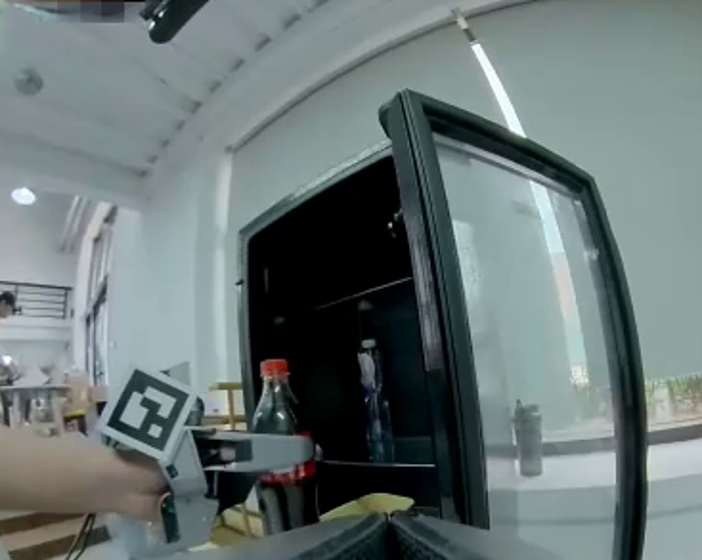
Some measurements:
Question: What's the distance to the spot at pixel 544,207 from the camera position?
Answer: Roughly 393mm from the viewpoint.

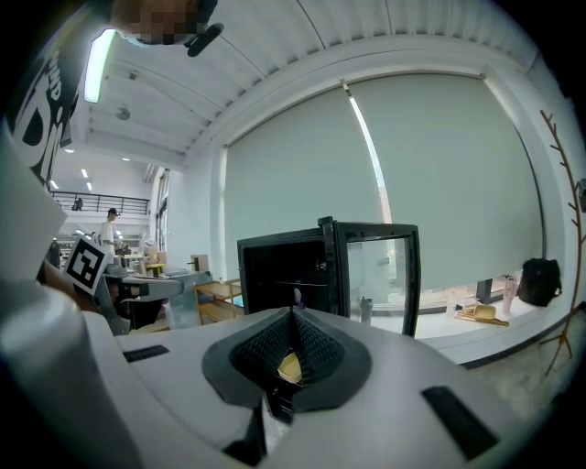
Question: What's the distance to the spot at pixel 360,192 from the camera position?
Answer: Roughly 953mm from the viewpoint.

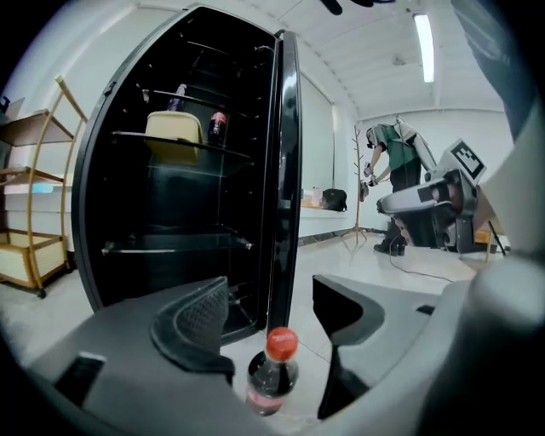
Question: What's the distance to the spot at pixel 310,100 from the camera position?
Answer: Roughly 1553mm from the viewpoint.

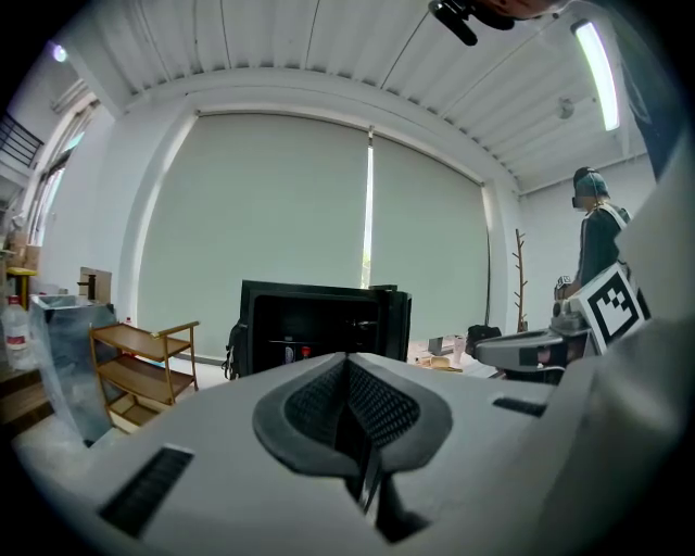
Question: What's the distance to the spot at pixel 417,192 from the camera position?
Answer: Roughly 1425mm from the viewpoint.

